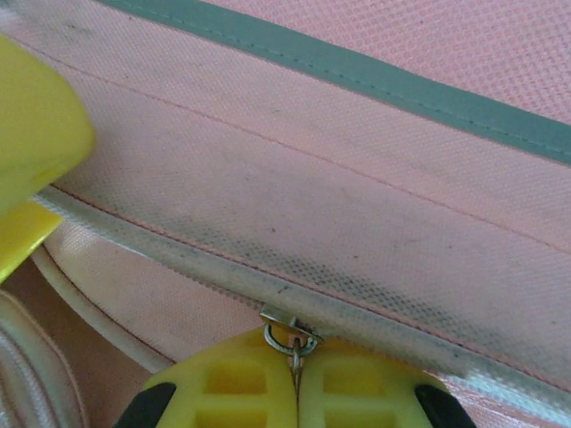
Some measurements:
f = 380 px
pixel (39, 21) to pixel (486, 164) dist (m) = 0.114
the backpack seen at (369, 197) z-depth (m) = 0.082
the backpack seen at (369, 197) to pixel (189, 403) dist (m) = 0.052
pixel (128, 316) observed depth (m) = 0.119
pixel (486, 164) depth value (m) = 0.081
pixel (146, 333)-pixel (439, 269) closer to camera = pixel (439, 269)
pixel (242, 168) depth from viewpoint (m) = 0.084
pixel (39, 21) observed depth (m) = 0.095
